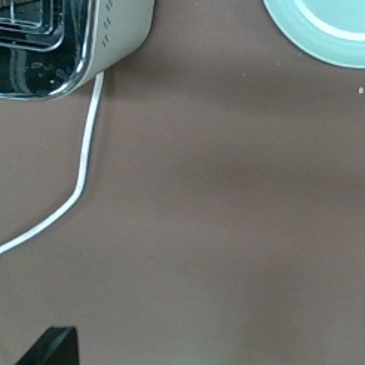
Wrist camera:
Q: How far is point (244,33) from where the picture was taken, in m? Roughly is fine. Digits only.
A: 0.55
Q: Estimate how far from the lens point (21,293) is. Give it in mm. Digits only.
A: 724
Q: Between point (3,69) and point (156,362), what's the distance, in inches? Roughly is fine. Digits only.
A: 17
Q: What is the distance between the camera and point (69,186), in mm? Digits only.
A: 653
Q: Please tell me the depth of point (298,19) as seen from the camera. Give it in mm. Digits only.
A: 517
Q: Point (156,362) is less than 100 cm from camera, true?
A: yes
